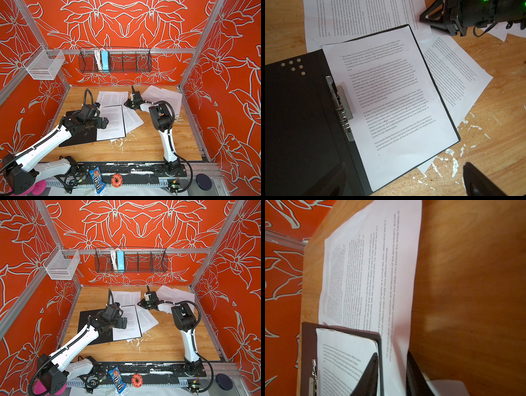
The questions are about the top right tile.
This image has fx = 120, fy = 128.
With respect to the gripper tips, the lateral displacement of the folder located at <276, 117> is 24.5 cm to the left.
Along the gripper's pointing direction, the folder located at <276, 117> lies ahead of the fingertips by 13.5 cm.
